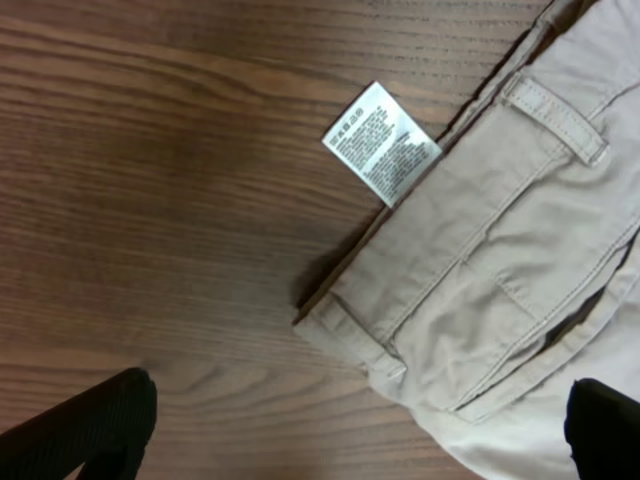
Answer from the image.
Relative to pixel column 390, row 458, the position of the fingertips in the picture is higher.
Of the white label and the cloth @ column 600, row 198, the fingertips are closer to the white label.
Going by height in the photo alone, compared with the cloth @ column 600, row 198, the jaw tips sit lower.
